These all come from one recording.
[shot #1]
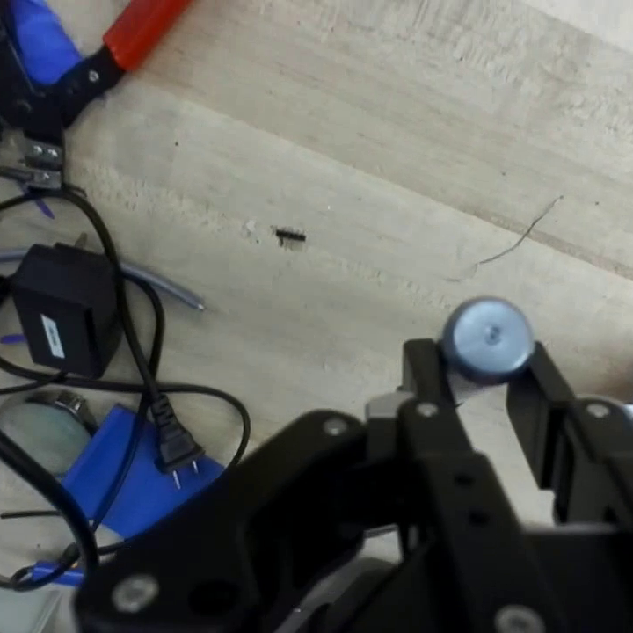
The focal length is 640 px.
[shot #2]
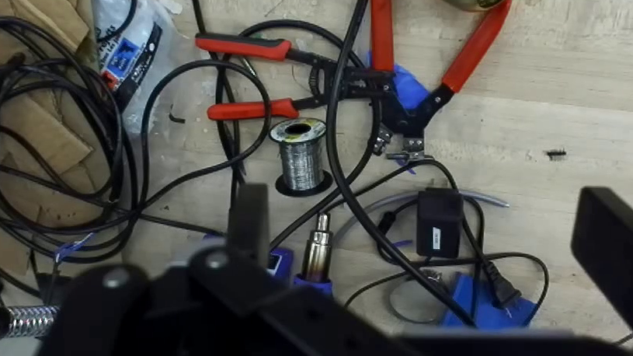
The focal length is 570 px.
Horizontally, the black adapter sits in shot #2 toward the right.
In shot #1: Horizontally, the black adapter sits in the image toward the left.
